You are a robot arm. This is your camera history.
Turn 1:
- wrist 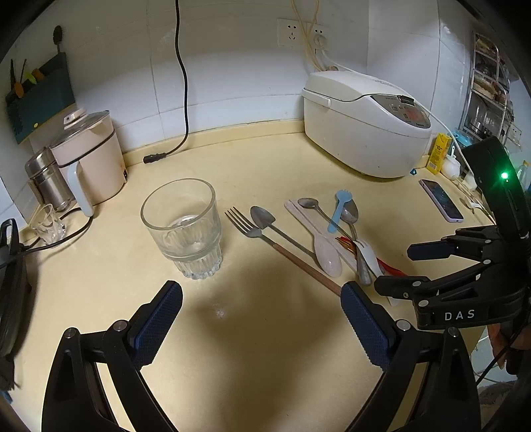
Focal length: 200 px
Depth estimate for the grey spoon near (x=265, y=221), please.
12.6 inches
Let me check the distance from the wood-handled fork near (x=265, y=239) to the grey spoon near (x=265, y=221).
1.4 inches
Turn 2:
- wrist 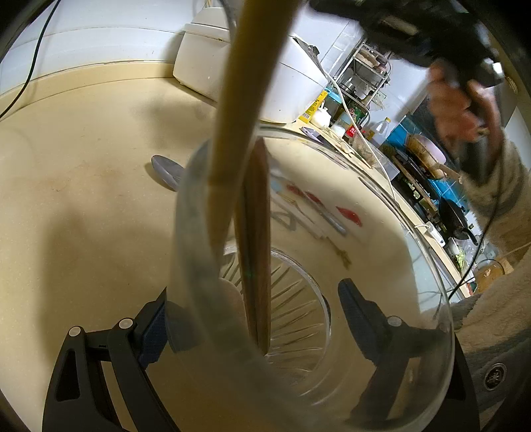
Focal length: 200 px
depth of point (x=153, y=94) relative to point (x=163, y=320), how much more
8.0 inches
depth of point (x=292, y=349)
4.7 inches
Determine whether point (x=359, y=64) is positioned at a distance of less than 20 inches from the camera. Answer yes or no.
no
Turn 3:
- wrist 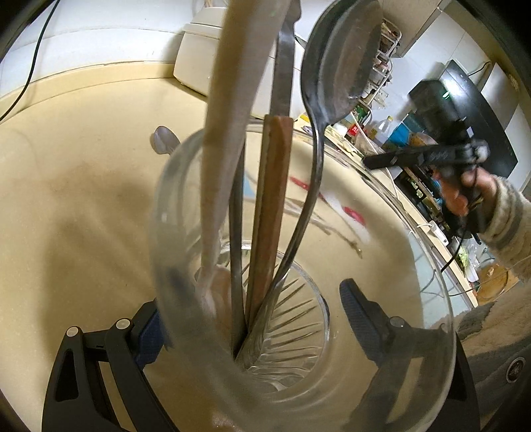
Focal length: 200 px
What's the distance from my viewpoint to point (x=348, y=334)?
5.9 inches
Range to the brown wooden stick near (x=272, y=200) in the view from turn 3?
2.7 inches
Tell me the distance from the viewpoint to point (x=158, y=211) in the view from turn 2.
5.7 inches
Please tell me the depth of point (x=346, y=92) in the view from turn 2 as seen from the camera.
27.3 inches
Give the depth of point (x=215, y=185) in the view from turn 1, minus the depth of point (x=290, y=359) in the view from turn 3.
10.8 inches
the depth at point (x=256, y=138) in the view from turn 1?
21.6 inches
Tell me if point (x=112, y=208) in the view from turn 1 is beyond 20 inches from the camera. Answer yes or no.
no
